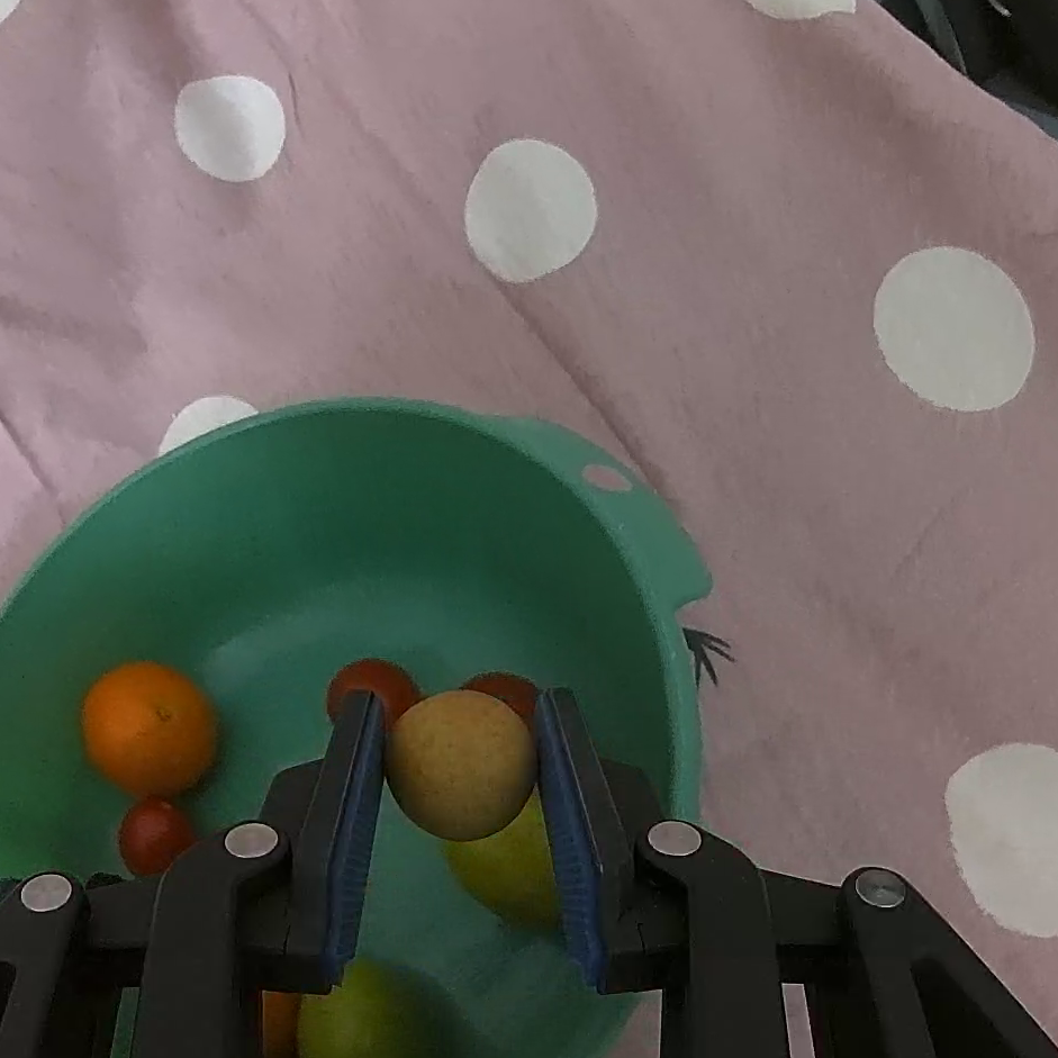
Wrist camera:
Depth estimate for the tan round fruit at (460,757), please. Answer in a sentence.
The distance from the camera to the tan round fruit at (460,757) is 10.8 centimetres.
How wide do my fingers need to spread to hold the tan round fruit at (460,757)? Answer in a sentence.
The real-world width of the tan round fruit at (460,757) is close to 2.5 centimetres.
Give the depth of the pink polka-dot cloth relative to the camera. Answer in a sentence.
From the lens, the pink polka-dot cloth is about 30.1 centimetres away.
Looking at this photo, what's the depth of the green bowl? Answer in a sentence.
As far as I can tell, the green bowl is 20.7 centimetres from the camera.
